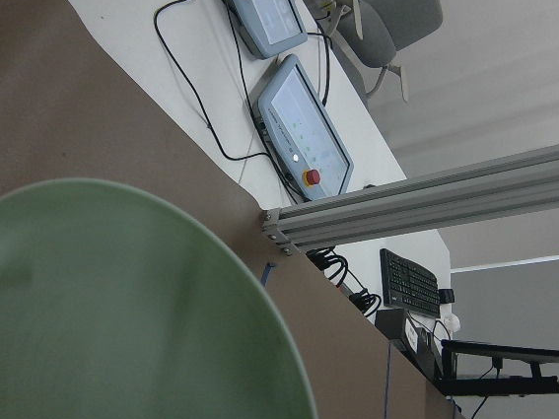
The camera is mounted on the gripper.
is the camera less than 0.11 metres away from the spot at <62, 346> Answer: No.
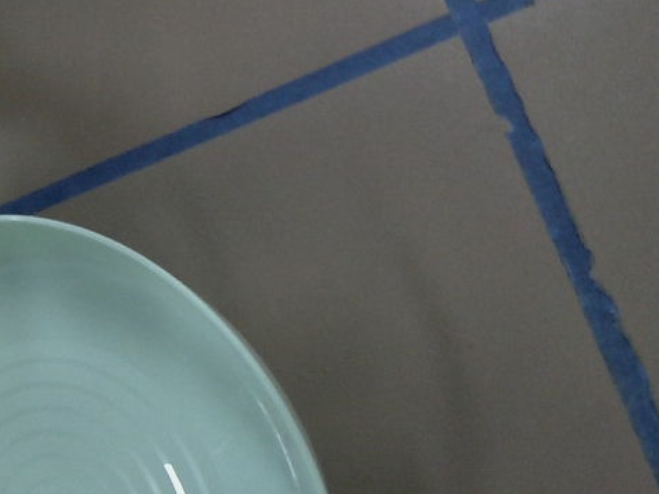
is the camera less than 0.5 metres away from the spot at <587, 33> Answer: Yes.
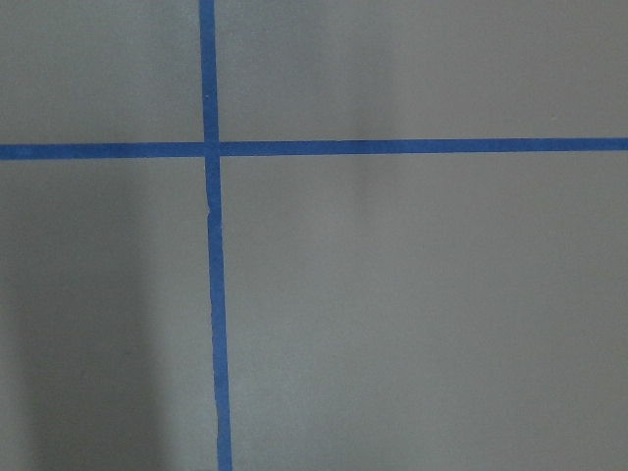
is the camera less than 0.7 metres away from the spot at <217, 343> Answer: Yes.
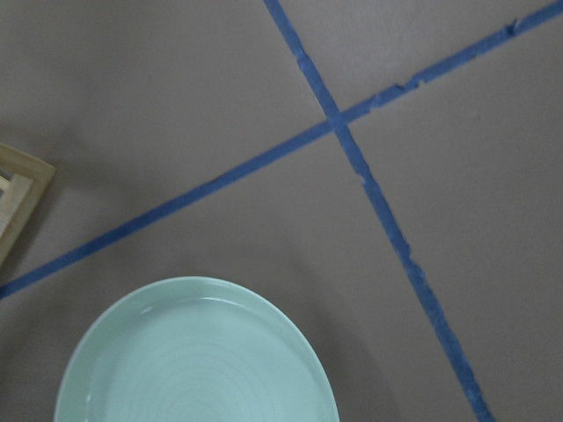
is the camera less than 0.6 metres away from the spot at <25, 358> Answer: Yes.
